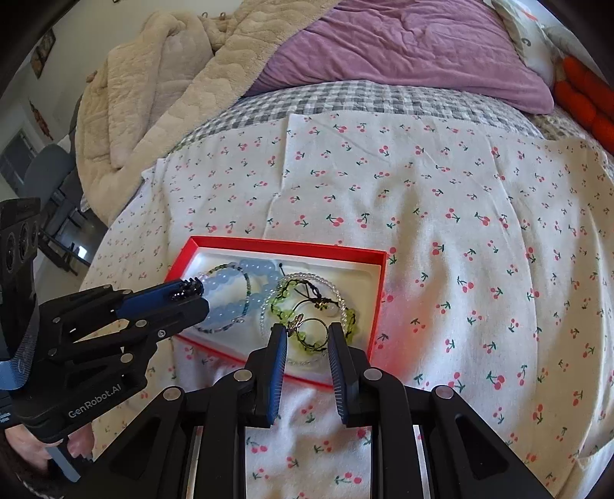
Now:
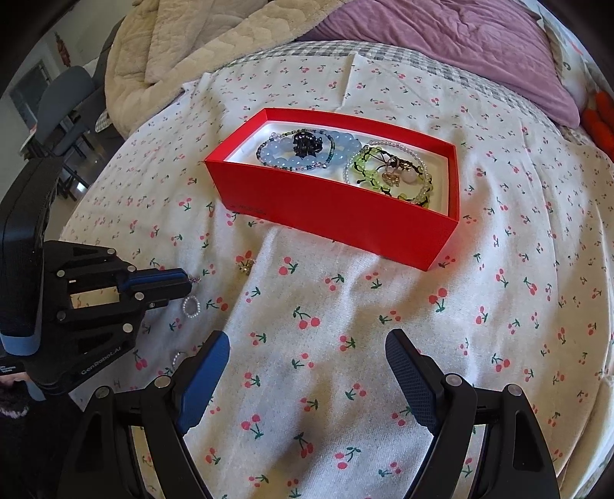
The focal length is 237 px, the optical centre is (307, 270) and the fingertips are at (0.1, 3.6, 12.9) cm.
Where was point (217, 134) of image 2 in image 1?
[167, 254]
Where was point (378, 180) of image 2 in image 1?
[294, 324]
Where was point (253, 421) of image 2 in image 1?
out of view
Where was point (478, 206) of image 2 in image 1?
[431, 303]
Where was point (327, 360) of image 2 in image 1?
[279, 474]
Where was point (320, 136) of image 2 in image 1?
[240, 273]
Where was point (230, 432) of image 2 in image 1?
out of view
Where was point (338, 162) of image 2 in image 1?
[257, 305]
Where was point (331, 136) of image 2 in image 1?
[249, 273]
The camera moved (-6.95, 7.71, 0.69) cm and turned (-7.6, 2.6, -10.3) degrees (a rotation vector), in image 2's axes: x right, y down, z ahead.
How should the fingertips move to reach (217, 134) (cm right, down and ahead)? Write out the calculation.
Same point in image 1: (167, 254)
Lens distortion: too large to triangulate
Depth by eye ≈ 23.6 cm
Right of the camera ≈ -10.8 cm
Down from the camera ≈ -16.3 cm
Offset = (right, down, depth) − fingertips = (-10.8, -16.3, 23.6) − (0.1, 3.6, 12.9) = (-10.9, -19.9, 10.7) cm
Between the fingers? no
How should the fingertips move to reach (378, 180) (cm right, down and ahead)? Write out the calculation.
Same point in image 1: (294, 324)
Lens distortion: too large to triangulate
Depth by eye ≈ 15.4 cm
Right of the camera ≈ 5.0 cm
Down from the camera ≈ -6.3 cm
Offset = (right, down, depth) − fingertips = (5.0, -6.3, 15.4) − (0.1, 3.6, 12.9) = (4.9, -9.9, 2.5) cm
Between the fingers? no
